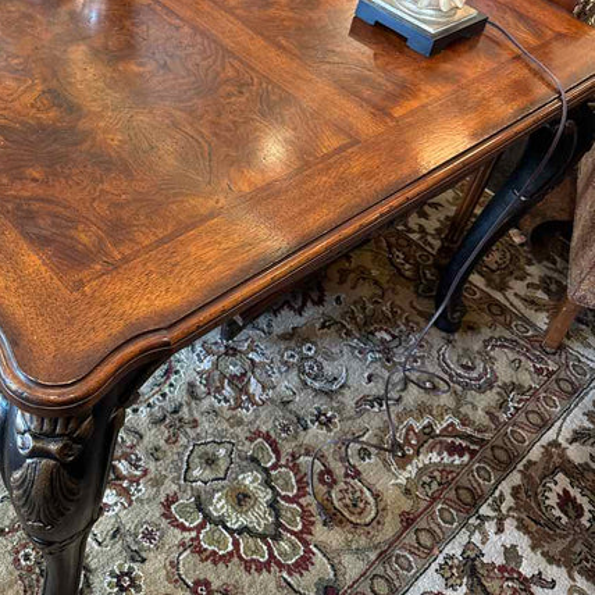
Of the point at column 389, row 145 and the point at column 36, row 306, the one with the larger depth is the point at column 389, row 145.
Between the lamp base @ column 419, row 29 and the point at column 298, row 431, the greater distance from the camera belongs to the point at column 298, row 431.
The camera sees the point at column 38, row 114 at a depth of 1.8 m.
The Euclidean distance from the point at column 36, row 306 to the lamp base @ column 419, row 29 measures 0.9 m.
